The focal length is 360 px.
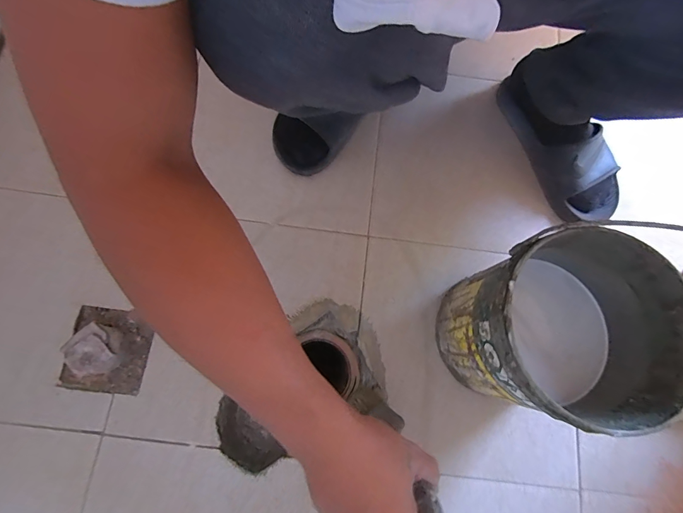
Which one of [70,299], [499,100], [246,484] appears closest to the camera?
[246,484]

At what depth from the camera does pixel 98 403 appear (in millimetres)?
460

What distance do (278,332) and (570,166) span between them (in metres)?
0.49

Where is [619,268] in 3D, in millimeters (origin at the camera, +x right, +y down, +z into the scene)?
(282, 12, 362)

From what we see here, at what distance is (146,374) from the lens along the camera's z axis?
464 millimetres

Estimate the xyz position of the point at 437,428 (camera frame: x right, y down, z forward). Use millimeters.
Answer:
(122, 219, 458)

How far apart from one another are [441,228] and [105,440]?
528 mm

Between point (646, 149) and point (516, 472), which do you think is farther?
point (646, 149)

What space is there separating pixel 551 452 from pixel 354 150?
495 millimetres

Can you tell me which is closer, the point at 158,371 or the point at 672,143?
the point at 158,371

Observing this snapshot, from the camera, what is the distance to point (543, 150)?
53.7 cm

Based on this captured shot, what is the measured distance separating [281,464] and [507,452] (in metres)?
0.29

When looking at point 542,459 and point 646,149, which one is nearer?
point 542,459

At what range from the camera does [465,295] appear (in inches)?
16.15

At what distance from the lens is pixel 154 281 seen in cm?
23.1

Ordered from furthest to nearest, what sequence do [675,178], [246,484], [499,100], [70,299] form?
[675,178]
[499,100]
[70,299]
[246,484]

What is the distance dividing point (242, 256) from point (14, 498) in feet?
1.54

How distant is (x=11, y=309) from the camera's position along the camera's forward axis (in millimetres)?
483

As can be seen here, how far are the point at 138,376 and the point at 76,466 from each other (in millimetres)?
124

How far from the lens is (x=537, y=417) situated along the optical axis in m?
0.47

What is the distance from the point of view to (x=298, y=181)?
539mm

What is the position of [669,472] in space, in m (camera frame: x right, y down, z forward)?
(0.429, 0.283, 0.468)

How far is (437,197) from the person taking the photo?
543 mm
